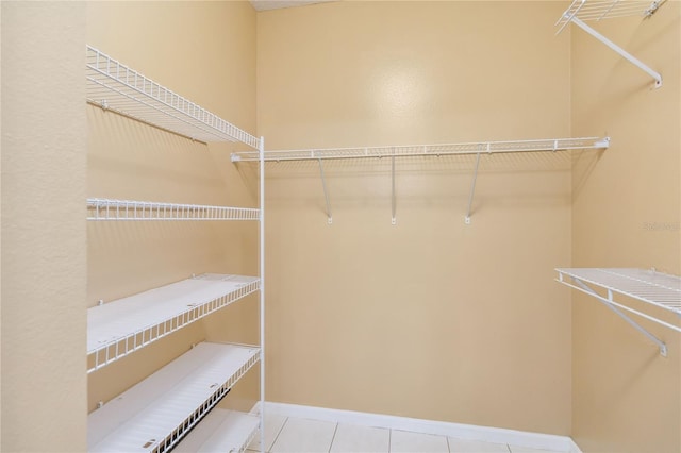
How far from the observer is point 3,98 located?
14.4 inches

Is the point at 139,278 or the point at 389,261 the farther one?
the point at 389,261

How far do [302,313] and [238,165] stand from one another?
40.3 inches

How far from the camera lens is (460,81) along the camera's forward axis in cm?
186

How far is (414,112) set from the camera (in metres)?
1.92

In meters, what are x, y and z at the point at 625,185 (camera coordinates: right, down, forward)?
(1.20, -0.17, 1.34)

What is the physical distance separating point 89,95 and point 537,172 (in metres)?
2.07

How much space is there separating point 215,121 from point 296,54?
39.3 inches

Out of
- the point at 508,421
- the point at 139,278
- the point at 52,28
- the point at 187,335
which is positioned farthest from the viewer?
the point at 508,421

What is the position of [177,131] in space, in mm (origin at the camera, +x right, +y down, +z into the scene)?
(-710, -414, 1385)

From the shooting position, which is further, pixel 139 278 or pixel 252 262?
pixel 252 262

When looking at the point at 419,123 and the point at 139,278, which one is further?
the point at 419,123

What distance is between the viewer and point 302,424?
78.8 inches

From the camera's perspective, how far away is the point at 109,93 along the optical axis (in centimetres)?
100

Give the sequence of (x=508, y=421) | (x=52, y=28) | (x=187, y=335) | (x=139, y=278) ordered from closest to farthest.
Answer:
(x=52, y=28)
(x=139, y=278)
(x=187, y=335)
(x=508, y=421)

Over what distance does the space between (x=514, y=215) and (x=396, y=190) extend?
0.69 meters

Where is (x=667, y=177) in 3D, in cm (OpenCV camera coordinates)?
(113, -17, 110)

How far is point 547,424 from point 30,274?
237 cm

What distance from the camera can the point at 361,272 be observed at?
6.61ft

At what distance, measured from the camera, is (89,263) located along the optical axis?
1.02m

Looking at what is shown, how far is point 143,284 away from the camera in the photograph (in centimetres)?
124

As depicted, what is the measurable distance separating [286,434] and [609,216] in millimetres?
2064

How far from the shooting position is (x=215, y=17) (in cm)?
168
